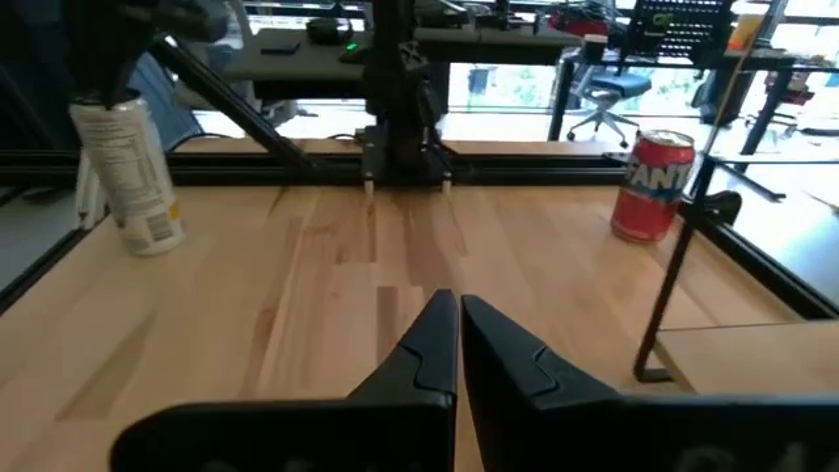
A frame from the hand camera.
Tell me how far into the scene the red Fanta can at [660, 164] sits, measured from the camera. Approx. 44.9 centimetres.
